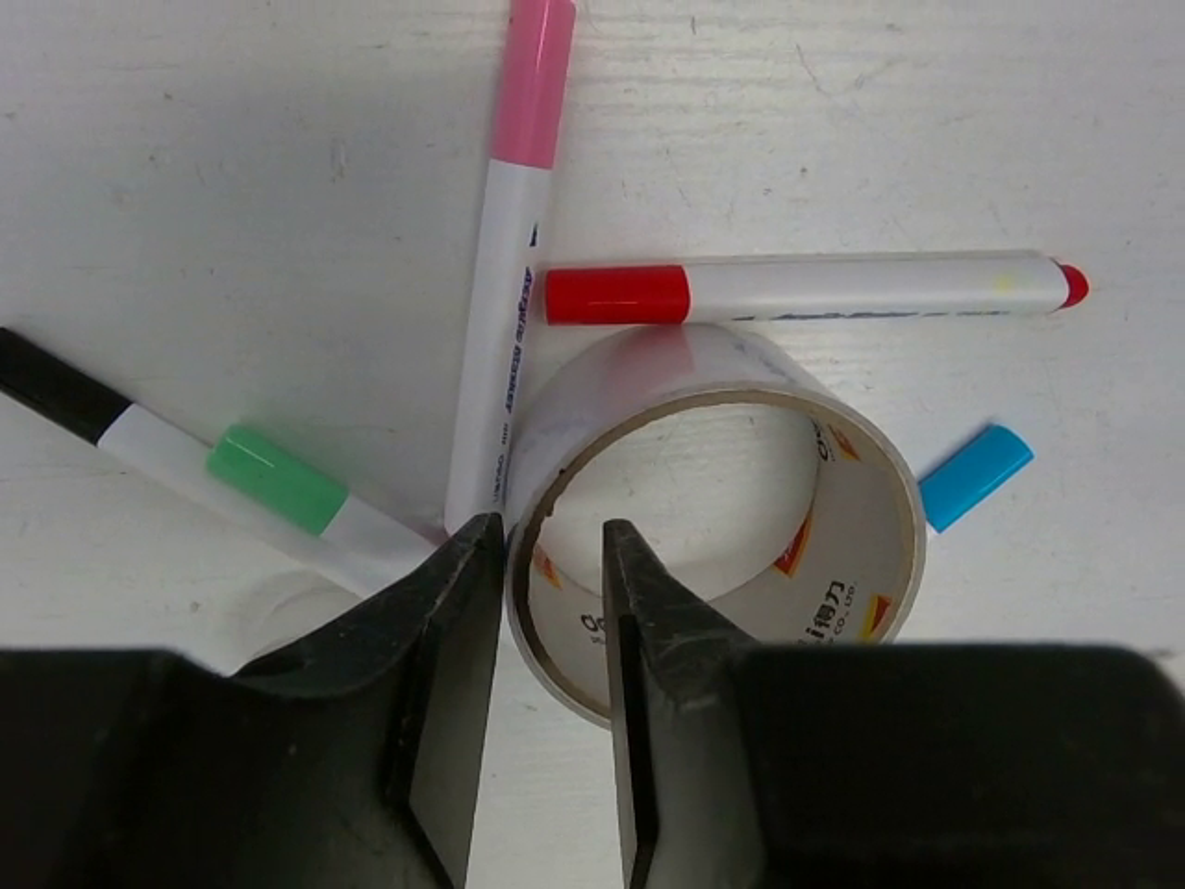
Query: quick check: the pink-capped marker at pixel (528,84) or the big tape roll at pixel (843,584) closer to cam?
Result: the pink-capped marker
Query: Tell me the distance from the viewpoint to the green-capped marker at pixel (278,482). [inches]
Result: 6.5 in
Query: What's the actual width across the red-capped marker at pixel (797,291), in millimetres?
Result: 14 mm
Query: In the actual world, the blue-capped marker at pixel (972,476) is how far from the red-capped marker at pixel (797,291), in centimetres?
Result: 7.0 cm
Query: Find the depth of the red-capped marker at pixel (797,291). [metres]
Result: 0.164 m
